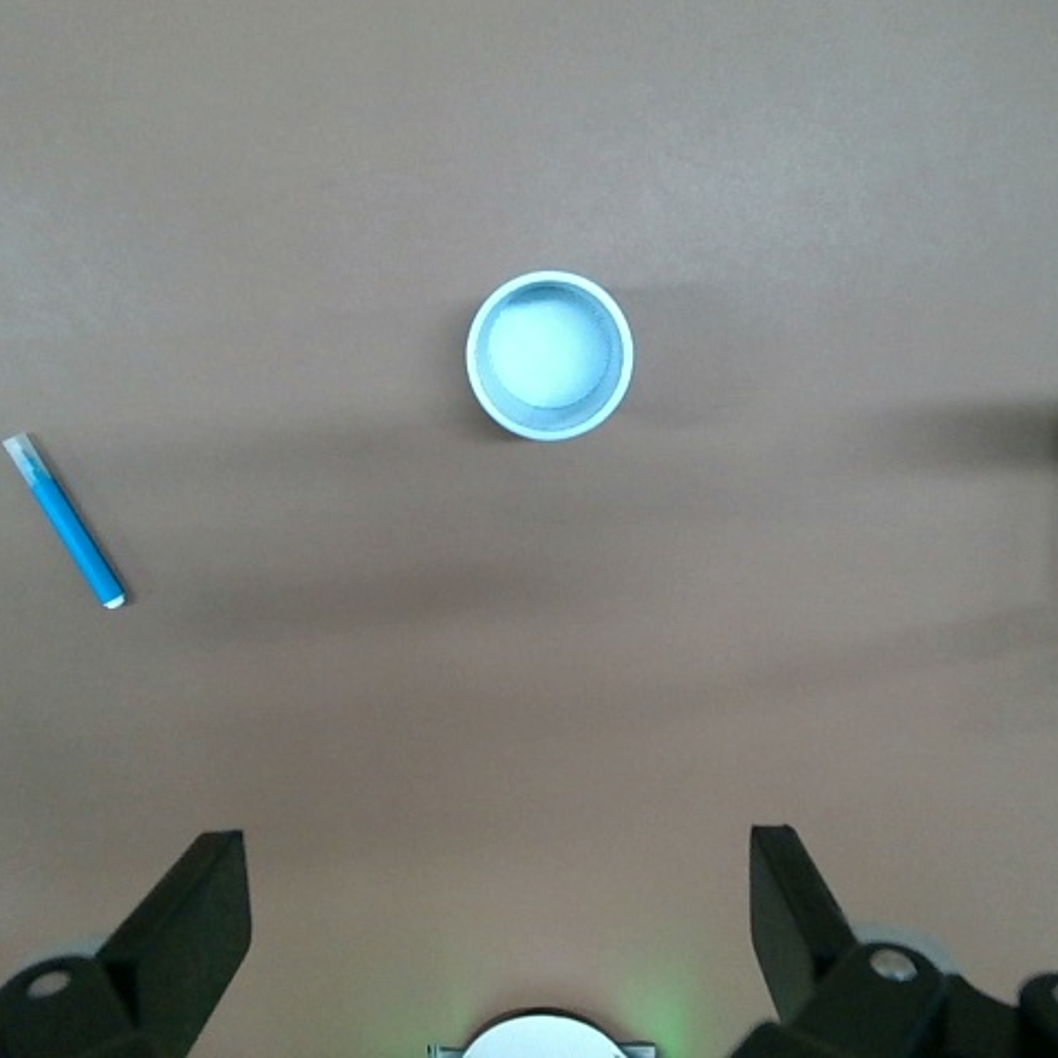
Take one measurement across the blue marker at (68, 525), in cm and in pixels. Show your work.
Physical size ≈ 13.1 cm
Edge pixels: (14, 438), (118, 606)
Size in the image = √((118 - 14)² + (606 - 438)²) = 198 px
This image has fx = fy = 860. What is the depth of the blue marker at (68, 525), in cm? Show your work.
Depth = focal length · physical size / size in the image = 860 · 13.1 / 198 = 56.9 cm
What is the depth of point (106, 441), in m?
0.57
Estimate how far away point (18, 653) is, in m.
0.62
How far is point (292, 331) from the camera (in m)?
0.55
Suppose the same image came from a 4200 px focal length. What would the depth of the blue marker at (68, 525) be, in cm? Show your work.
Depth = focal length · physical size / size in the image = 4200 · 13.1 / 198 = 277.9 cm
